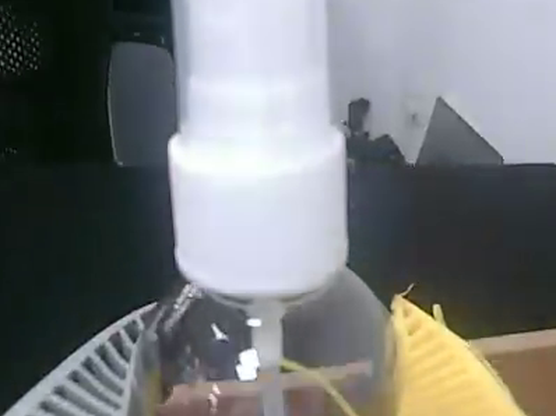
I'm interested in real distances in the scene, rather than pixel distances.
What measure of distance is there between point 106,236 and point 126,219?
17 mm

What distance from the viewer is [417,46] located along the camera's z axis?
1.275 meters

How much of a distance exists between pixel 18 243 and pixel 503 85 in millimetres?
927

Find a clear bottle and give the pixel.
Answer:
[253,399]

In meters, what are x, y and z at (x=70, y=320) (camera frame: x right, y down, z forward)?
(-0.091, 0.049, 0.277)

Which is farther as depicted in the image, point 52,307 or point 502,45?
point 502,45

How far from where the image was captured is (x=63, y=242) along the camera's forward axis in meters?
0.314

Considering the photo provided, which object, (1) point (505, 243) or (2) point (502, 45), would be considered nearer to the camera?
(1) point (505, 243)

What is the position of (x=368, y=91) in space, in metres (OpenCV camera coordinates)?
(0.208, -0.270, 1.466)

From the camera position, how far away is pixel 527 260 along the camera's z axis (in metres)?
0.378

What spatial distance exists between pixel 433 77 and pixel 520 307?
957 mm

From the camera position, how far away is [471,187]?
435mm

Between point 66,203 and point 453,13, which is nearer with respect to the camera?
point 66,203

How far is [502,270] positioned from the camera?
366 mm

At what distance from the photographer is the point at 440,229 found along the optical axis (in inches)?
15.40

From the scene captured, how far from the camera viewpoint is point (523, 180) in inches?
17.78

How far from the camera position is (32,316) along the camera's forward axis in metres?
0.274

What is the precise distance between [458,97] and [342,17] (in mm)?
473
